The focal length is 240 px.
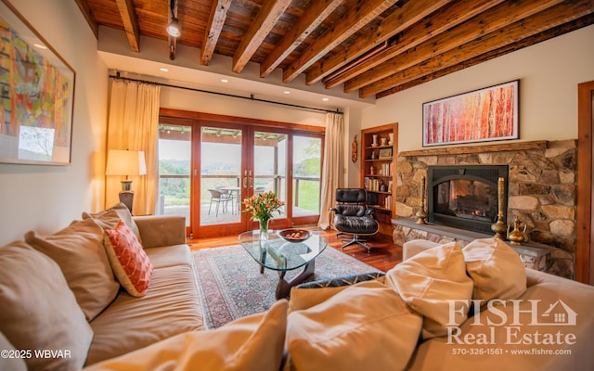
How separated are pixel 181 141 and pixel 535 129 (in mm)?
4703

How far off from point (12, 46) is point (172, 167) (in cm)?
258

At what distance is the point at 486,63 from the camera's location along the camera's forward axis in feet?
9.99

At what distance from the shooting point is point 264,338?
1.59 feet

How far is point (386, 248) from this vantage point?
3738mm

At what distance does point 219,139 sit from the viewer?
4.07 metres

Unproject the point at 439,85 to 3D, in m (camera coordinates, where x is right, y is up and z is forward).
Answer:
(2.15, 1.51, 3.56)

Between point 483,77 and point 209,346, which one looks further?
point 483,77

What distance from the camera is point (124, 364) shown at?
18.4 inches

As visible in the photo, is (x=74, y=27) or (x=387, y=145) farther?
(x=387, y=145)

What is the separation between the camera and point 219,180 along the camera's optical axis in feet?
13.5

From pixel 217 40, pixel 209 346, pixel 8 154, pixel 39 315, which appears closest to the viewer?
pixel 209 346

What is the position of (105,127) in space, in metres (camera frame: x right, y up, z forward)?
(-2.53, 0.77, 3.11)

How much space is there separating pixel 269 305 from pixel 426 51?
3.41 metres

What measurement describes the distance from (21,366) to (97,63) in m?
3.31

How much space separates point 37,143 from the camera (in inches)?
59.7

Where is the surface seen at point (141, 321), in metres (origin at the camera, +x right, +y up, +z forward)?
(-0.75, -0.65, 1.13)

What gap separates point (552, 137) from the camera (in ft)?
8.34

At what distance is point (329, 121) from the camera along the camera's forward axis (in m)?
4.74

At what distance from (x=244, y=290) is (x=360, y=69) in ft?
10.7

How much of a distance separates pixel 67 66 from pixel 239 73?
2.02 metres

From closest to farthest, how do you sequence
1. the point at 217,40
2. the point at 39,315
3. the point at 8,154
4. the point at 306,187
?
the point at 39,315
the point at 8,154
the point at 217,40
the point at 306,187

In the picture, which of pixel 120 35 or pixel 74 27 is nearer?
pixel 74 27
